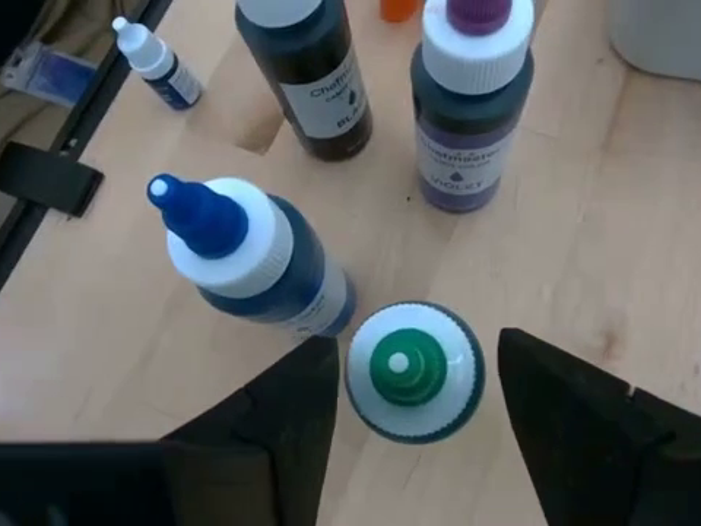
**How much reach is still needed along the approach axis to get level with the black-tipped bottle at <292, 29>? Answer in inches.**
Around 2.3 inches forward.

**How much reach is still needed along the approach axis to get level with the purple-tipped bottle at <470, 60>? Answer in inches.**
Around 1.1 inches forward.

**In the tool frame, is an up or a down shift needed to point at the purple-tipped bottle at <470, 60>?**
Move up.

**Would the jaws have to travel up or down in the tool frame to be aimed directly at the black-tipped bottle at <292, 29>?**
Shift up.

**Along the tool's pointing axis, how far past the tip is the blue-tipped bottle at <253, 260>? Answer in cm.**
Roughly 0.6 centimeters.

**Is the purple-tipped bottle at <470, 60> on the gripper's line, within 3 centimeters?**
No

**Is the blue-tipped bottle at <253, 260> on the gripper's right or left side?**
Hmm, left.

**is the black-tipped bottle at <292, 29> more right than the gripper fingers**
No

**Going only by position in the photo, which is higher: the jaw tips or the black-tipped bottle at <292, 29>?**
In the photo, the black-tipped bottle at <292, 29> appears higher than the jaw tips.

